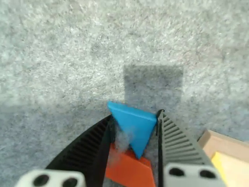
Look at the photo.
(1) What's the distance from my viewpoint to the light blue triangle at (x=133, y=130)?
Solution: approximately 116 mm
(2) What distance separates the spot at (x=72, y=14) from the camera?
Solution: approximately 96 mm
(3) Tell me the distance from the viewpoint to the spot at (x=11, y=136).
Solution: approximately 125 mm
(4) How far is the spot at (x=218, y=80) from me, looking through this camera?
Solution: approximately 109 mm
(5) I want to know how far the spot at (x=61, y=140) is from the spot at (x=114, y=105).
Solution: approximately 48 mm
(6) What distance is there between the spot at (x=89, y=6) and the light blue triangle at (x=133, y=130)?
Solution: approximately 78 mm
